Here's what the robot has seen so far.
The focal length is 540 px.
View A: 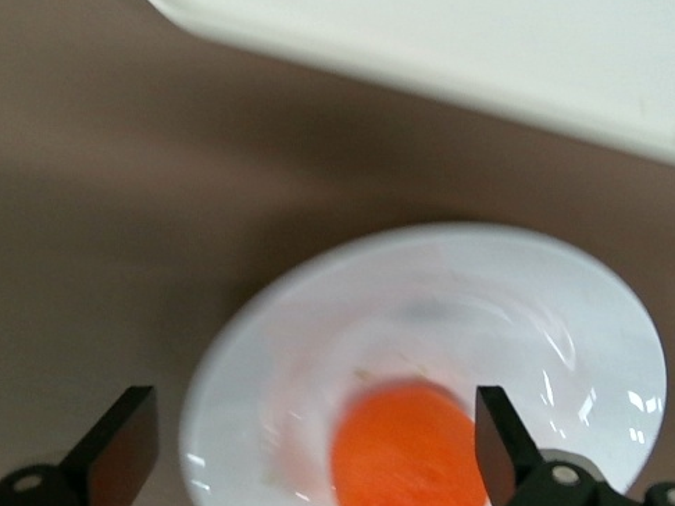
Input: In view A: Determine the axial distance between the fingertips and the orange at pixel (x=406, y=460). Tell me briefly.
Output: Around 2.4 inches to go.
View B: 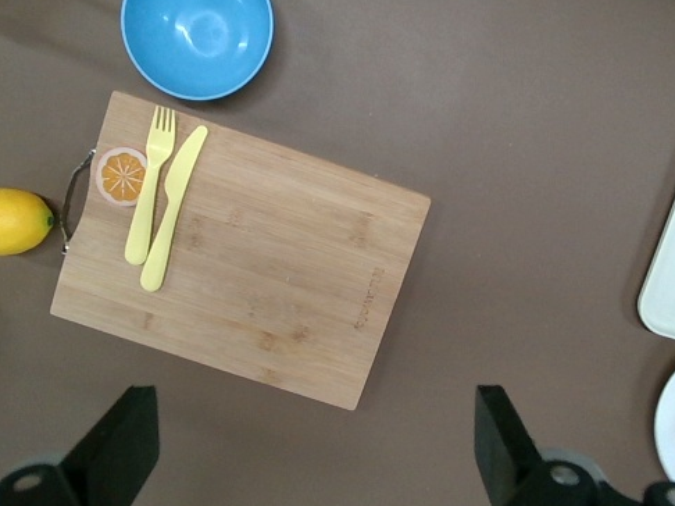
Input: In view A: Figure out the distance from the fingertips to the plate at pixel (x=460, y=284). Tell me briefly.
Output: Around 4.3 inches to the plate at pixel (x=460, y=284).
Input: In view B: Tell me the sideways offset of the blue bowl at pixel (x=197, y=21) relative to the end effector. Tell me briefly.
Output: 5.5 inches left to line up with the blue bowl at pixel (x=197, y=21).
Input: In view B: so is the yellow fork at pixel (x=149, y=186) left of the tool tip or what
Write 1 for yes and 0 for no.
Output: 1
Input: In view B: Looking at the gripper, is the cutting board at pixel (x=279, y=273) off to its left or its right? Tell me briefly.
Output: Left.
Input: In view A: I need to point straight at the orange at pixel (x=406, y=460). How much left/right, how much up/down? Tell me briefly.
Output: Shift 1.3 inches right and 2.3 inches down.
